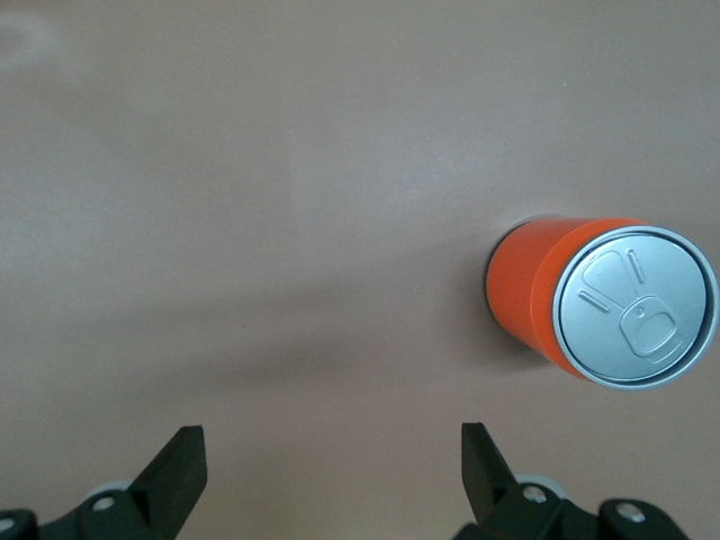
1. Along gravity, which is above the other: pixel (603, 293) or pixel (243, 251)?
Pixel (603, 293) is higher.
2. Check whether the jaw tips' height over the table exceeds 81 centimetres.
no
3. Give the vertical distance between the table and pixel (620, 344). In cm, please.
It's 20.5 centimetres up.
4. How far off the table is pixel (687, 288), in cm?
It's 20.6 centimetres up.
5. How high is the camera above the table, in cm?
It's 60.6 centimetres up.
